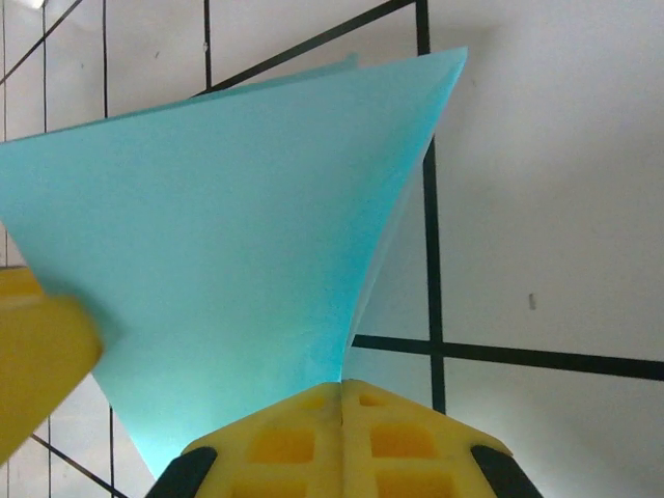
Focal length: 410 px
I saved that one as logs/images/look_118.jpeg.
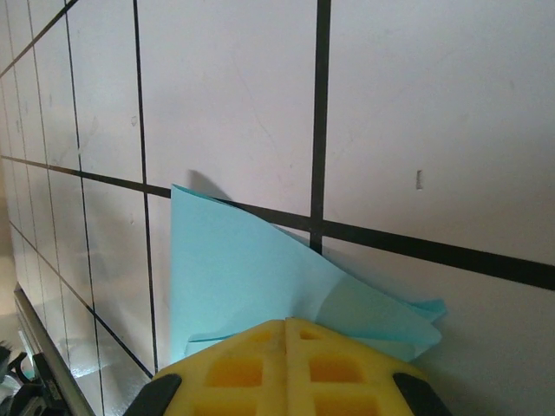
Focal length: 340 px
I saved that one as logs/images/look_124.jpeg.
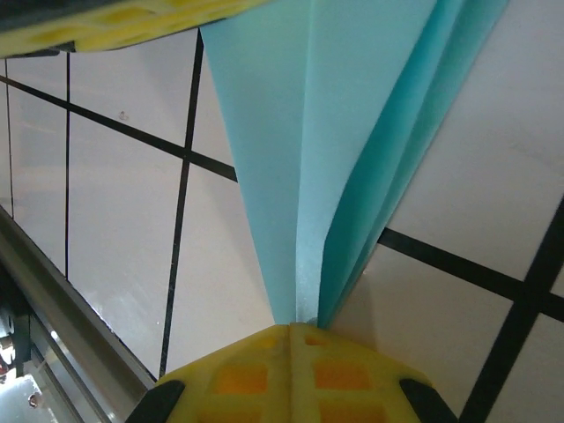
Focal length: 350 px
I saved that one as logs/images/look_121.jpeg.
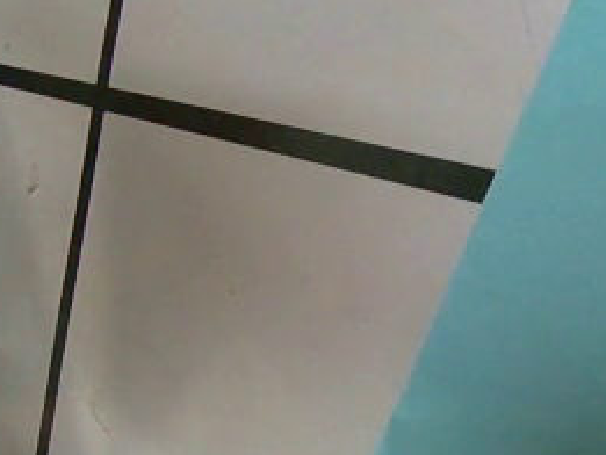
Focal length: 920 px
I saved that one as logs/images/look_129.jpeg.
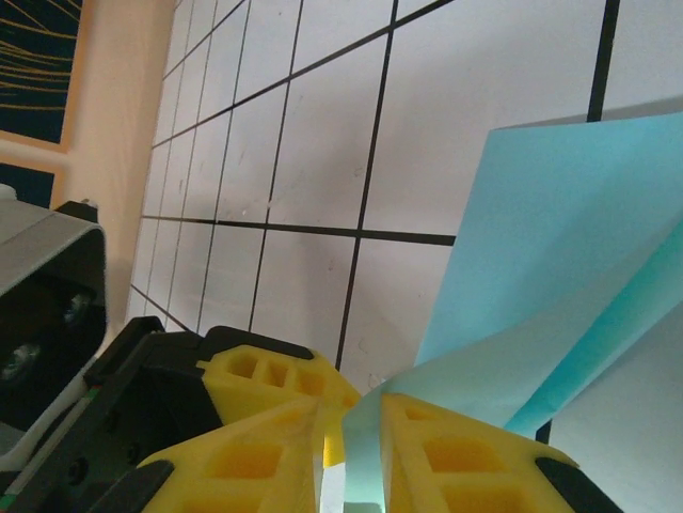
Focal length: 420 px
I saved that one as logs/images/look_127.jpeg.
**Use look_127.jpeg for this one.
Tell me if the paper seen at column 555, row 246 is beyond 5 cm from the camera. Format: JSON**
{"estimate": true}

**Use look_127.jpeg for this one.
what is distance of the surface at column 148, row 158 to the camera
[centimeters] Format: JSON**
{"estimate_cm": 62.0}

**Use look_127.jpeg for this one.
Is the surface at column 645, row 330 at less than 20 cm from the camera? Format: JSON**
{"estimate": true}

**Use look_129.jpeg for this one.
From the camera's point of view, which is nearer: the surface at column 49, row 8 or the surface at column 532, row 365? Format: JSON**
{"estimate": "surface at column 532, row 365"}

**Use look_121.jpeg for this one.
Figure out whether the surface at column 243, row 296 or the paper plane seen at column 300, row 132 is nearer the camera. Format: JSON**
{"estimate": "paper plane seen at column 300, row 132"}

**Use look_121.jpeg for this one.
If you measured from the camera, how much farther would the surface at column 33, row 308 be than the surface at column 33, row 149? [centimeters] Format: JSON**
{"estimate_cm": 4.0}

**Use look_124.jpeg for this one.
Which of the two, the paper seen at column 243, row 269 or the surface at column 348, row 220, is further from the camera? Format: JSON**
{"estimate": "paper seen at column 243, row 269"}

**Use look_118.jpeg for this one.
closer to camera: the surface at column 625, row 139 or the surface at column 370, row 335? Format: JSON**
{"estimate": "surface at column 625, row 139"}

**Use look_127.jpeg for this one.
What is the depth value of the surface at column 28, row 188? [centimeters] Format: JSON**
{"estimate_cm": 58.4}

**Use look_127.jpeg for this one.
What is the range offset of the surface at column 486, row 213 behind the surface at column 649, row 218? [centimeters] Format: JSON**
{"estimate_cm": 4.0}

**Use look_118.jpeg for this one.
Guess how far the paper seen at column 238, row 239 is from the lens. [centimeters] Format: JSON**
{"estimate_cm": 8.3}

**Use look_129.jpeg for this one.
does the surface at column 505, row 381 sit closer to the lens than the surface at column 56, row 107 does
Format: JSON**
{"estimate": true}

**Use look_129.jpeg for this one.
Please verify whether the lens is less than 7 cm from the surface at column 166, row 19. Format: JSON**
{"estimate": false}

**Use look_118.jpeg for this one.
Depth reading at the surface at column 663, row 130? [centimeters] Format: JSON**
{"estimate_cm": 8.2}

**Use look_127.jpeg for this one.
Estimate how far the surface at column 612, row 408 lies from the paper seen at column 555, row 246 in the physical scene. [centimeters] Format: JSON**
{"estimate_cm": 4.6}

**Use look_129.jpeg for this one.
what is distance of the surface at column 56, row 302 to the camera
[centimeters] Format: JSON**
{"estimate_cm": 17.2}

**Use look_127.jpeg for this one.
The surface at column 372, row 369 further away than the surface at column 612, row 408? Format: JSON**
{"estimate": true}

